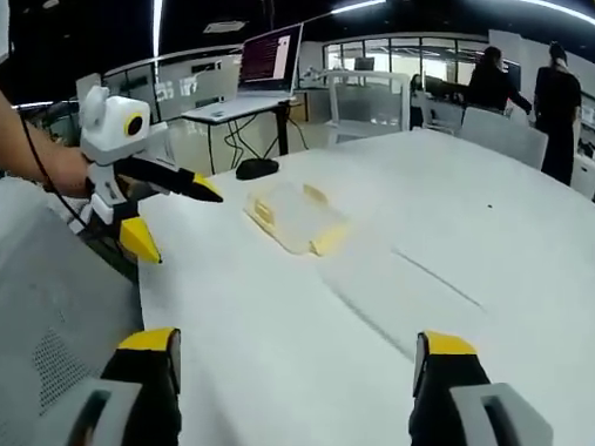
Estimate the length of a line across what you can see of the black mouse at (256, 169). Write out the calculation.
True size: about 9.4 cm
Opposite edges: (236, 169), (277, 169)
Size in pixels = 277 - 236 = 41 px
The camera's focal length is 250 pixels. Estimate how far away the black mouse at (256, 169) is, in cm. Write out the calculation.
Depth = focal length * true size / size in pixels = 250 * 9.4 / 41 = 57.3 cm
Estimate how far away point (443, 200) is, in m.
0.40
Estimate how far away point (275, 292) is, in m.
0.26
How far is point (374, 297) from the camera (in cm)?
24.4
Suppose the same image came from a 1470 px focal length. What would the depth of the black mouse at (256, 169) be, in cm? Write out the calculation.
Depth = focal length * true size / size in pixels = 1470 * 9.4 / 41 = 337.0 cm
